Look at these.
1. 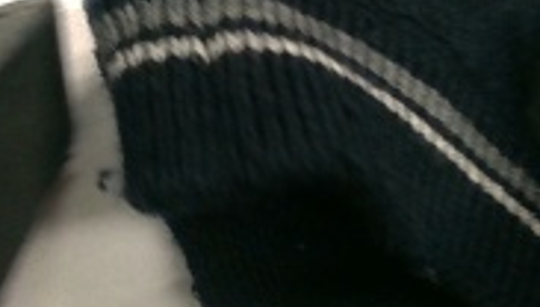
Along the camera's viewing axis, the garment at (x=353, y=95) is 0.10 metres out.
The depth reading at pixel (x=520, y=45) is 0.10 metres.
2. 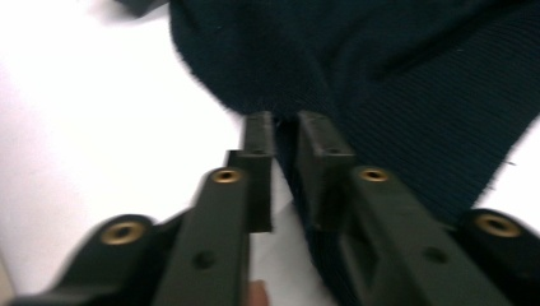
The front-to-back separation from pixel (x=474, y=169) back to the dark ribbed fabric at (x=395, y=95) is 0.03 metres.
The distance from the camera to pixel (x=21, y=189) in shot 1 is 0.09 metres.
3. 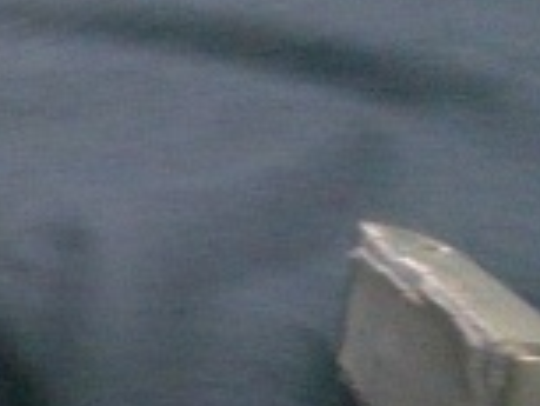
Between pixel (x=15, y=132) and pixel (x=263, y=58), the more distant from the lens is pixel (x=263, y=58).
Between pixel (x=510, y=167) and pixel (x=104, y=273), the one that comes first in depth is pixel (x=104, y=273).
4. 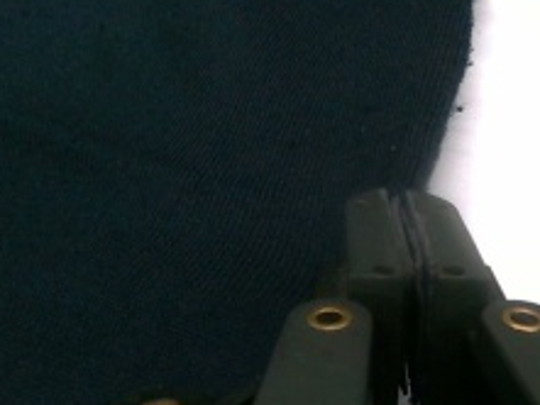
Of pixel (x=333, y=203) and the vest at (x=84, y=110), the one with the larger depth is the vest at (x=84, y=110).
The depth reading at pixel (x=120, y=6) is 0.21 metres.
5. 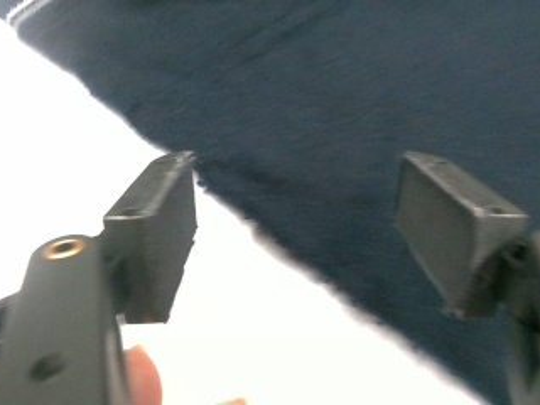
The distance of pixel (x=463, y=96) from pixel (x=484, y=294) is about 0.13 metres.
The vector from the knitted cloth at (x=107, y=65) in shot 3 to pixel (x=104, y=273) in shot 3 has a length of 0.07 metres.
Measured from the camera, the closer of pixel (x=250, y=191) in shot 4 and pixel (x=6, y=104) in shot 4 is pixel (x=250, y=191) in shot 4.
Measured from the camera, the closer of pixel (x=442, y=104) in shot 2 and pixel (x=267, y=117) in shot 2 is pixel (x=267, y=117) in shot 2.
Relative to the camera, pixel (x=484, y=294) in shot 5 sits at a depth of 0.08 metres.
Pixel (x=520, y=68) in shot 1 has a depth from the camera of 0.10 metres.
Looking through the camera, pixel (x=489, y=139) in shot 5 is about 0.17 metres away.
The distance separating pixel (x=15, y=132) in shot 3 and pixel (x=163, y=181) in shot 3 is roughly 0.04 metres.
